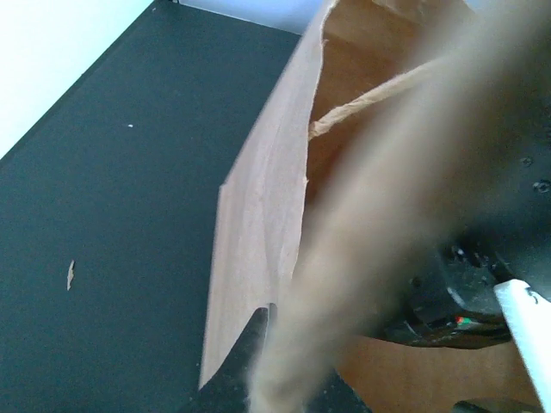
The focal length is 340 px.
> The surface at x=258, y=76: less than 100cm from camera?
yes
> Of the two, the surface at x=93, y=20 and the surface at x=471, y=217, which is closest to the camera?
the surface at x=471, y=217
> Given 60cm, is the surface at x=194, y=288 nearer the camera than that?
yes
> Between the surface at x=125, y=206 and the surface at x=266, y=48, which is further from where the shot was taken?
the surface at x=266, y=48
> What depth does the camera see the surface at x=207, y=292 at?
42.9cm
